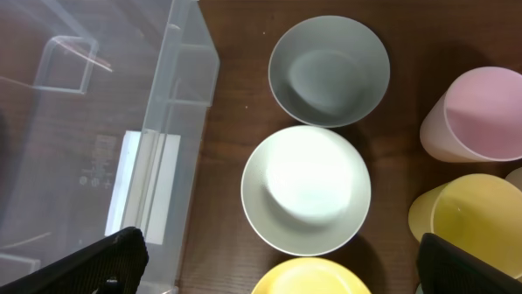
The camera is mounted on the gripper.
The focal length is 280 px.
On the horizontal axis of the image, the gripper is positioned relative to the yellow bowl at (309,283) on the left.
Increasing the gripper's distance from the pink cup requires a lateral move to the left.
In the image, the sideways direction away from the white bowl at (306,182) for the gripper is left.
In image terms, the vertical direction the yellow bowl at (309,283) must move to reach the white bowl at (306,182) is up.
